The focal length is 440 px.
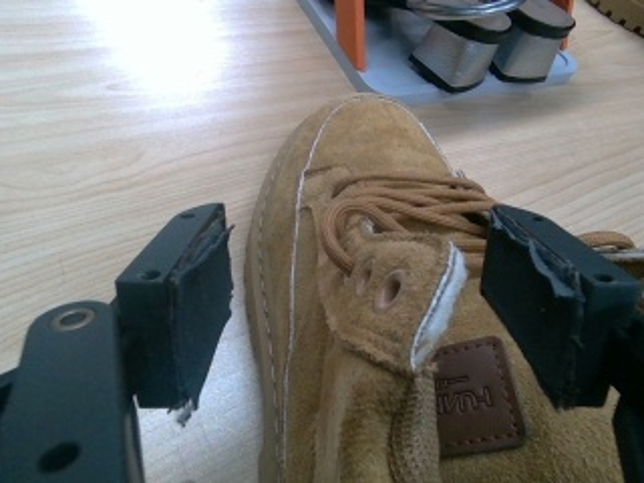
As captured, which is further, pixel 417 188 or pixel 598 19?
pixel 598 19

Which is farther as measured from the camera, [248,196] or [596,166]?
[596,166]

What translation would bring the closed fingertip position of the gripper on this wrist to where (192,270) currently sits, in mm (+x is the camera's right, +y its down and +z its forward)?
(-30, 10, -27)

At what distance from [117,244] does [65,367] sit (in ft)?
0.593

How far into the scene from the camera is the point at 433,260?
0.075m

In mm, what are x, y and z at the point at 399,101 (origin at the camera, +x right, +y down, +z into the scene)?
(60, -107, 333)

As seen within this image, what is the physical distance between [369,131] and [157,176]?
0.127m

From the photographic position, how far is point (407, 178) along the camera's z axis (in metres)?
0.173

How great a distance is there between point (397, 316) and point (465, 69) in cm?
30.9

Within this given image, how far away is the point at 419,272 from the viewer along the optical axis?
0.075 meters

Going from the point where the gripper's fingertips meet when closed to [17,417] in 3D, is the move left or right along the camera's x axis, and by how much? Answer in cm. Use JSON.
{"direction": "left", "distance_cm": 4.4}

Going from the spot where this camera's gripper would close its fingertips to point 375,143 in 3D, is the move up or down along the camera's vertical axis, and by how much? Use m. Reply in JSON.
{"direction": "up", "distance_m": 0.041}

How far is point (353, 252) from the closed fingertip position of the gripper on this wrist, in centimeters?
1.3

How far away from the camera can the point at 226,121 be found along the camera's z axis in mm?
289

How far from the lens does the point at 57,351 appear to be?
64 mm

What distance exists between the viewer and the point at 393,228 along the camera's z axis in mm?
137

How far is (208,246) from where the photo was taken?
0.091m

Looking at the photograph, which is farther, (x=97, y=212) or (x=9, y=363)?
(x=97, y=212)

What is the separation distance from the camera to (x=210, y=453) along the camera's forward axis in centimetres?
18.6

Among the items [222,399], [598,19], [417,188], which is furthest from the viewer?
[598,19]

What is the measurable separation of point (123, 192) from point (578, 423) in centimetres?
23.4

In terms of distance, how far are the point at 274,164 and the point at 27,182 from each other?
0.436 feet

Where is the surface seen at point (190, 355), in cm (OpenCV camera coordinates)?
(-2.4, 2.1, 8.1)

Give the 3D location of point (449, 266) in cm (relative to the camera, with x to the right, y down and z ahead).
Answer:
(2.1, 0.4, 7.2)

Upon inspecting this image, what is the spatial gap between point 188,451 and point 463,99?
32.4 centimetres

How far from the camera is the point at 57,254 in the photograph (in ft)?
0.714

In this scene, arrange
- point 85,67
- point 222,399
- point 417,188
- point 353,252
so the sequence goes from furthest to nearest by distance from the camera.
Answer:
point 85,67
point 222,399
point 417,188
point 353,252
